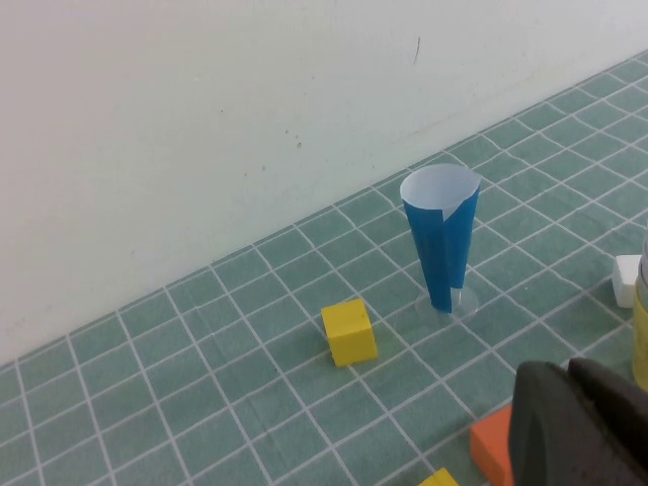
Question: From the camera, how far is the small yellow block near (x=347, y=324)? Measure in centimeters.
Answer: 48.9 centimeters

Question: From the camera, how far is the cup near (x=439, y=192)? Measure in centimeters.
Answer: 47.3 centimeters

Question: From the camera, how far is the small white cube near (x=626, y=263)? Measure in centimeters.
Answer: 49.6 centimeters

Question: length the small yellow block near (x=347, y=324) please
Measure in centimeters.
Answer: 4.9 centimeters

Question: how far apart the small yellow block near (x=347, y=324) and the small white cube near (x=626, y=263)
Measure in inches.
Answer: 9.0 inches

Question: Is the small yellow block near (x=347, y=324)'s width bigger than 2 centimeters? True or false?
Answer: true

